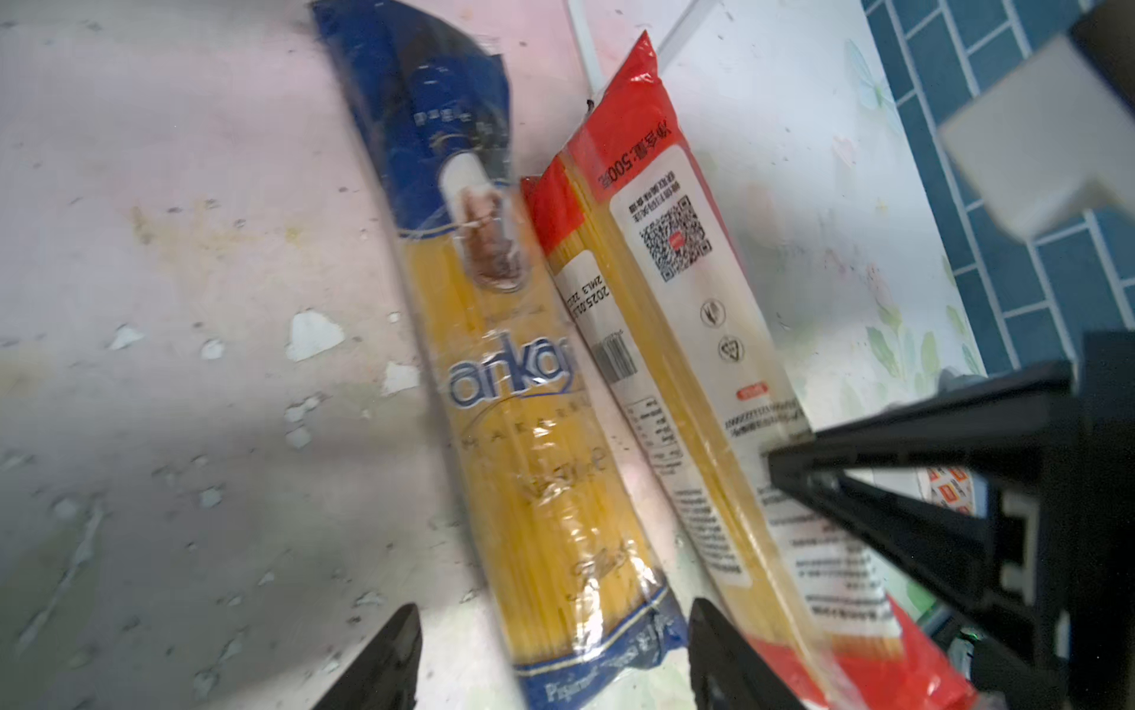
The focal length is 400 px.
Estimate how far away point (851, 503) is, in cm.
13.6
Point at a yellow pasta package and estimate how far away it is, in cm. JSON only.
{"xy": [589, 610], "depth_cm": 14.3}
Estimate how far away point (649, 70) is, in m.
0.160
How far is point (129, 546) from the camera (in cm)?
12.3
